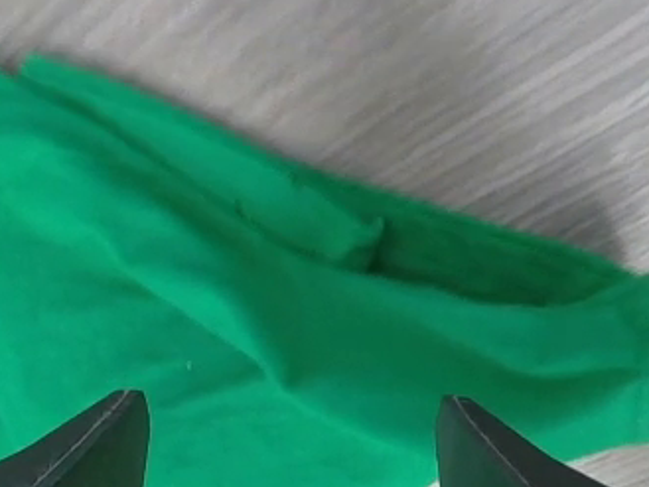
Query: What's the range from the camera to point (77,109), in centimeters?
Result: It's 24.2 centimeters away.
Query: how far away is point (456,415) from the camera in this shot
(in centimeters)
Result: Approximately 13.3 centimeters.
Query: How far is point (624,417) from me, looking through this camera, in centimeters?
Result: I'd estimate 21.2 centimeters.
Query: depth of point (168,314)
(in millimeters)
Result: Roughly 239 millimeters from the viewpoint.
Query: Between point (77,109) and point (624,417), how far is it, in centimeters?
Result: approx 18.5 centimeters
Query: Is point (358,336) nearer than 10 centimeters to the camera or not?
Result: No
